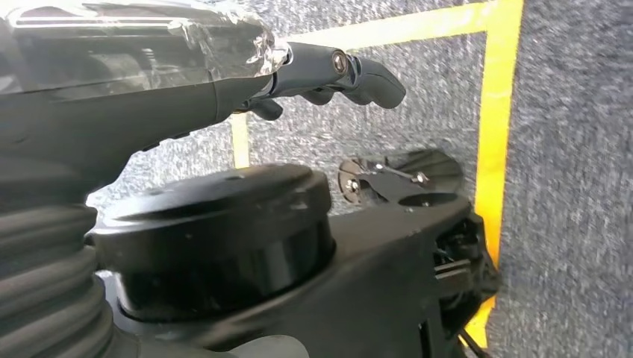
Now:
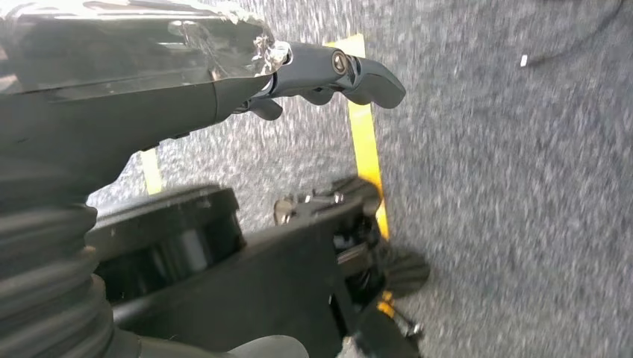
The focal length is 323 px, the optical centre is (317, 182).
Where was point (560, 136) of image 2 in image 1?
out of view
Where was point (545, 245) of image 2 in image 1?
out of view
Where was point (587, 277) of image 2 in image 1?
out of view
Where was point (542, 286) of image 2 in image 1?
out of view
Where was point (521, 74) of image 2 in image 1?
out of view
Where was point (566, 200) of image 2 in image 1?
out of view
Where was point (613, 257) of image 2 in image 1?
out of view
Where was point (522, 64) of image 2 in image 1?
out of view
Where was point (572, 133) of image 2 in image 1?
out of view
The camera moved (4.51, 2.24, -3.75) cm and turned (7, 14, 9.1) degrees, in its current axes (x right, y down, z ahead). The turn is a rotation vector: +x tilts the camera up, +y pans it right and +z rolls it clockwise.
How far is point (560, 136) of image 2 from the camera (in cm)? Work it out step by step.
In image 1: out of view, so can't triangulate
Depth ≈ 49.3 cm
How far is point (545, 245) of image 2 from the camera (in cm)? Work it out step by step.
In image 1: out of view, so can't triangulate
Depth ≈ 51.3 cm
